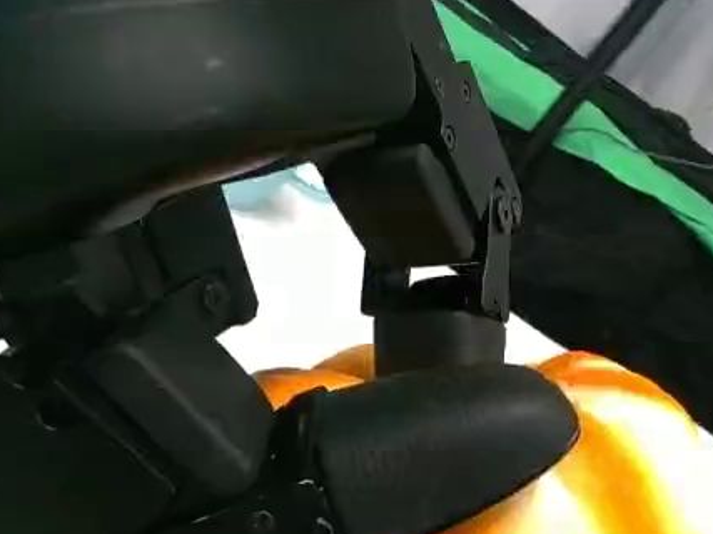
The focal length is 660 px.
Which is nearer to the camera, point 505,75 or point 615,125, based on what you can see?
point 505,75

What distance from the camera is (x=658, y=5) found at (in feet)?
1.88

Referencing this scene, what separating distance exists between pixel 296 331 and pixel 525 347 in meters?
0.19

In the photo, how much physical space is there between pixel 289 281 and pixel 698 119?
1.67 metres

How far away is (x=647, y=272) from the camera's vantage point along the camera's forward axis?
66.7cm

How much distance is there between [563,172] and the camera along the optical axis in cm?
68.2

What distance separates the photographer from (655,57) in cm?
162.4

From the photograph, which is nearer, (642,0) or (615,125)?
(642,0)

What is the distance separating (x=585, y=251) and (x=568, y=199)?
0.192 feet

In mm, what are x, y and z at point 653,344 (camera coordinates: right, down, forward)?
(321, 84, 680)

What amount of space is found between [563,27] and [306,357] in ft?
5.42

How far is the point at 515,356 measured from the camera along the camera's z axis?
1.350 feet

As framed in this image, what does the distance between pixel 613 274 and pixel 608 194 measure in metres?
0.09

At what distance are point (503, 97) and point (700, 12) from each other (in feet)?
4.07

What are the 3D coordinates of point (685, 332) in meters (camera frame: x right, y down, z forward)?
(0.349, 0.070, 0.665)

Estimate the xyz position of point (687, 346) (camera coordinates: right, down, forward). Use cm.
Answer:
(35.3, 8.5, 66.8)

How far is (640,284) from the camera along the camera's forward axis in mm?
671

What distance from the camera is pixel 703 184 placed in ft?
2.76

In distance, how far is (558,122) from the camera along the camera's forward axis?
642mm

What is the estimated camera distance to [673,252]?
2.147 ft
